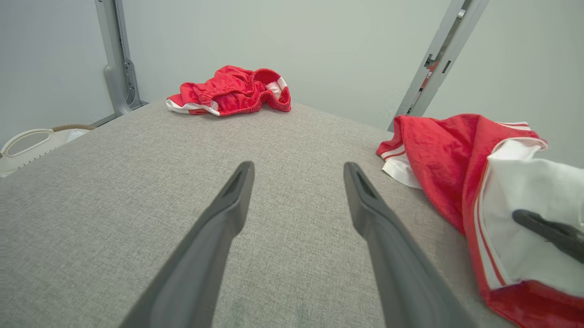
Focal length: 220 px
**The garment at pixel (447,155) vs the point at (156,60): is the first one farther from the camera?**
No

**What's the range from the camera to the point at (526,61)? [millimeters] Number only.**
554

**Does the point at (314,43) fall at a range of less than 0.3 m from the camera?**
No

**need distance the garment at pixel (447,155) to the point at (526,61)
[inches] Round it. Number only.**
23

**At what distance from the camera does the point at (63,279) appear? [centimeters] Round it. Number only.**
15

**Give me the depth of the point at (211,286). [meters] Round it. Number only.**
0.06

